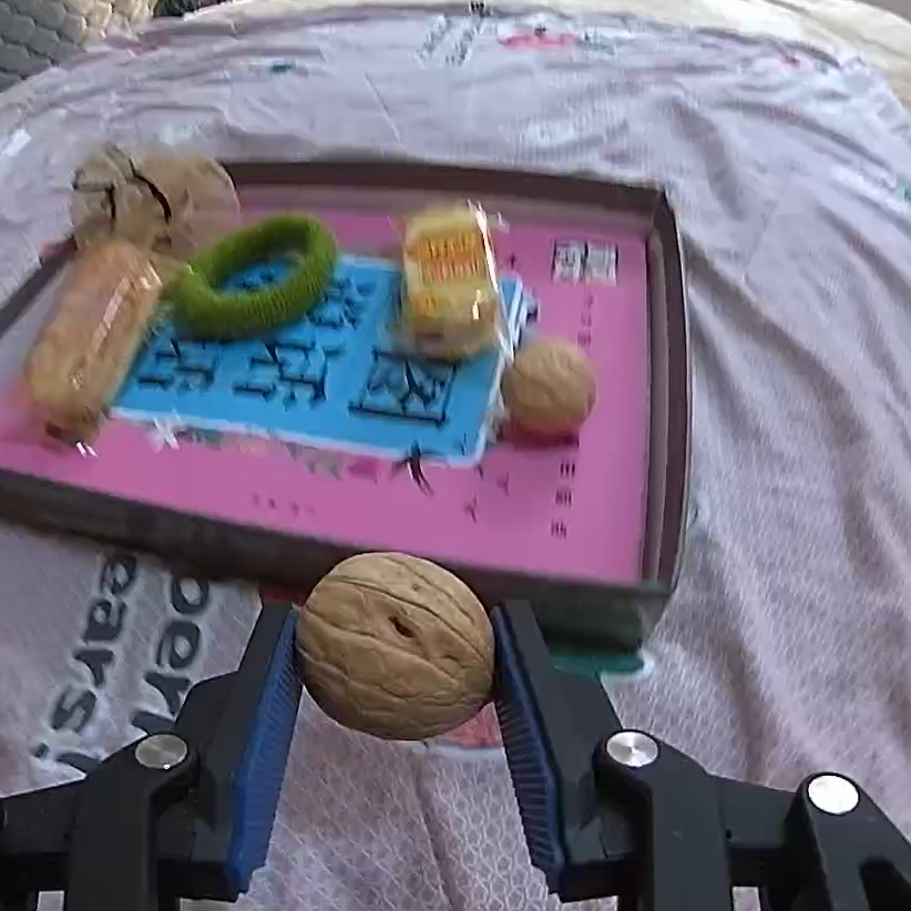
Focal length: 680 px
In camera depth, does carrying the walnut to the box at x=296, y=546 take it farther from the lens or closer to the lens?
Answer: Farther.
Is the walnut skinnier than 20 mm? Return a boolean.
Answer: False
